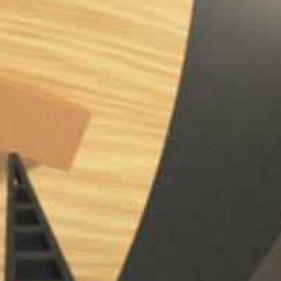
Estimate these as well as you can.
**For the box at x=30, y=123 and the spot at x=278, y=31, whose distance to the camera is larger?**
The spot at x=278, y=31.

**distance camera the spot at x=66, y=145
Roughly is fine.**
21 cm.

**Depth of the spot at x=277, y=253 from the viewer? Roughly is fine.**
167 cm.

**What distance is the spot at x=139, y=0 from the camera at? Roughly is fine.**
25 cm.

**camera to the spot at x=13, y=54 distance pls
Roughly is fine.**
22 cm.

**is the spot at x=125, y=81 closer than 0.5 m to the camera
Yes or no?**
Yes.

